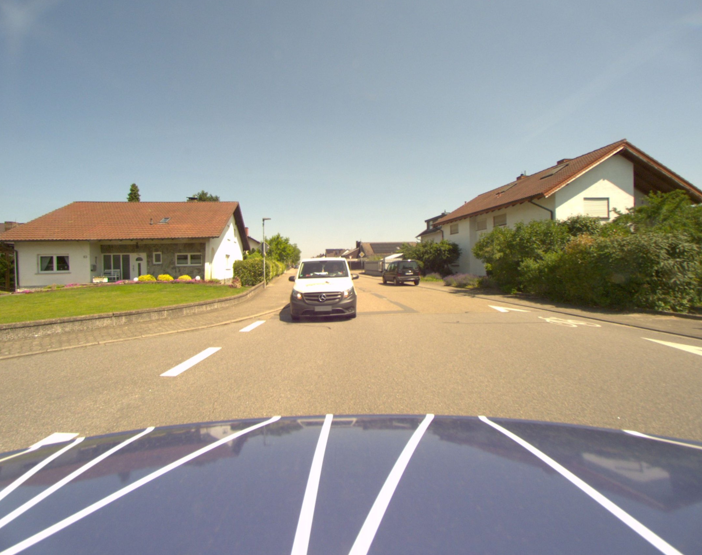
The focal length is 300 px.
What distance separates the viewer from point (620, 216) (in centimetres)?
1759

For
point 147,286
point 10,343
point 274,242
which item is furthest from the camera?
point 274,242

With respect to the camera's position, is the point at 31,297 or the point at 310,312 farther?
the point at 31,297

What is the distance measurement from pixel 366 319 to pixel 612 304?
25.0 feet

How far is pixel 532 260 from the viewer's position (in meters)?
14.2

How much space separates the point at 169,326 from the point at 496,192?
2871 centimetres

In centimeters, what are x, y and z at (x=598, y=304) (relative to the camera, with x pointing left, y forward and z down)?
(-778, 1011, 84)

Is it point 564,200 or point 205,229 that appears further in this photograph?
point 205,229

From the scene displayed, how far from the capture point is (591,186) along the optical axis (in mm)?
18804

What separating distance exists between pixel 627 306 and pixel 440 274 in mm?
17367

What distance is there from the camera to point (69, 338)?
6.58 m

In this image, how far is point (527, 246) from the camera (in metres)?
13.6

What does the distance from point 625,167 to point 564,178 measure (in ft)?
14.1

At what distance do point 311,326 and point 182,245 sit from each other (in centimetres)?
1831

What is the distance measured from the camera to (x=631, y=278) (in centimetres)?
934

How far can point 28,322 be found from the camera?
29.0 ft

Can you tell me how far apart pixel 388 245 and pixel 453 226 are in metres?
46.7

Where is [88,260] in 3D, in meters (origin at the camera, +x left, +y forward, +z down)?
(18.48, 19.50, -1.18)

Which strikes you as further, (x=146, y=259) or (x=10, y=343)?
(x=146, y=259)

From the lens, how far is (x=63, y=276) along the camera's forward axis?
19233 millimetres

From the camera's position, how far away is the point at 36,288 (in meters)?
19.0

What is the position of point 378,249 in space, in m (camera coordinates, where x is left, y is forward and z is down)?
(-6.27, 73.26, -7.03)

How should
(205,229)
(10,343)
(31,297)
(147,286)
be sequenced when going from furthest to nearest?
1. (205,229)
2. (147,286)
3. (31,297)
4. (10,343)
